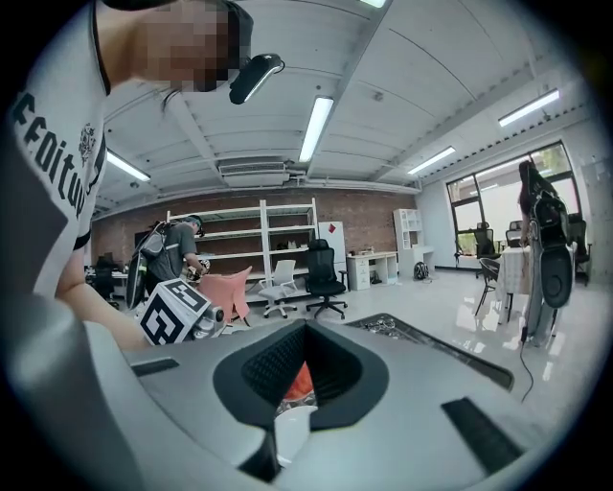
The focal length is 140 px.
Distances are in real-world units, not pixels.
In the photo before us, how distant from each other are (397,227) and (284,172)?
9.522 ft

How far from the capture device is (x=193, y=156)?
5.737 ft

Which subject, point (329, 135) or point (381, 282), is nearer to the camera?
point (329, 135)

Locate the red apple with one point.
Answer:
(298, 383)

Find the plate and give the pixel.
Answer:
(292,426)

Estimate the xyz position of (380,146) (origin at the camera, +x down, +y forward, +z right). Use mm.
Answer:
(-1708, 2061, 1287)

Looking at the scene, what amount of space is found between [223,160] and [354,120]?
2.093m

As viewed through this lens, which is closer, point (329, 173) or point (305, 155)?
point (305, 155)

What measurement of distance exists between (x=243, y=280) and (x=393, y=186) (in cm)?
362.7

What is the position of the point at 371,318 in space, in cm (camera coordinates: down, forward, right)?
(35.1, 60.8, 30.6)

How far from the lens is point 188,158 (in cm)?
174.4

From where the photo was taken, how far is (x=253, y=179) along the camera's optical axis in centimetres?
242.2

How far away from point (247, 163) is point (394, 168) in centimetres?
281.8

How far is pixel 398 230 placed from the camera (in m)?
3.199

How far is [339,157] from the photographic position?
2414 millimetres

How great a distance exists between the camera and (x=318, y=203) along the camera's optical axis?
3020 mm

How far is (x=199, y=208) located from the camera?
2537 millimetres

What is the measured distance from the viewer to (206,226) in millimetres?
2427

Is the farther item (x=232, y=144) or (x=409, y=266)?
(x=409, y=266)
